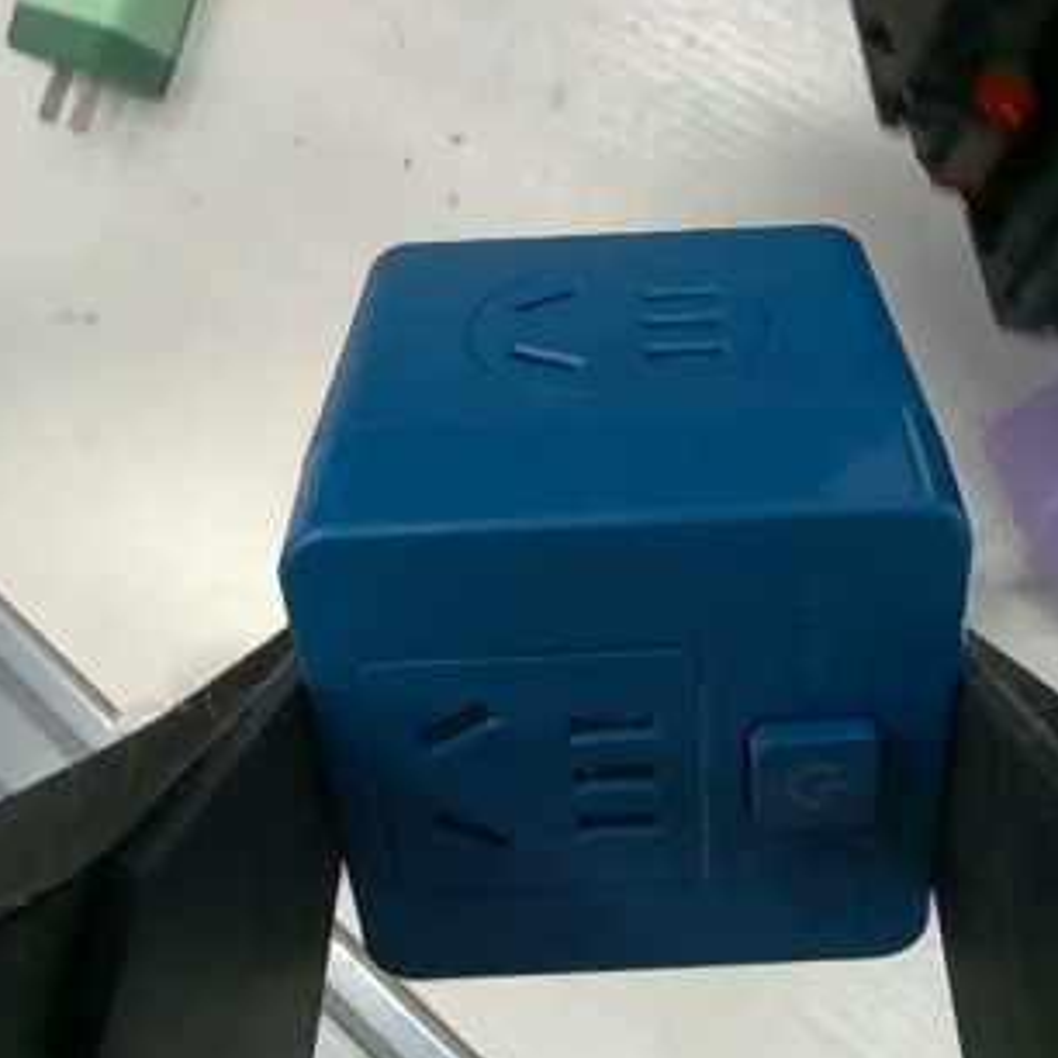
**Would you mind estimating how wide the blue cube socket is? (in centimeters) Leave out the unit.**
5.7

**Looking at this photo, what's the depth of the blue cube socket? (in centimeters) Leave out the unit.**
11.3

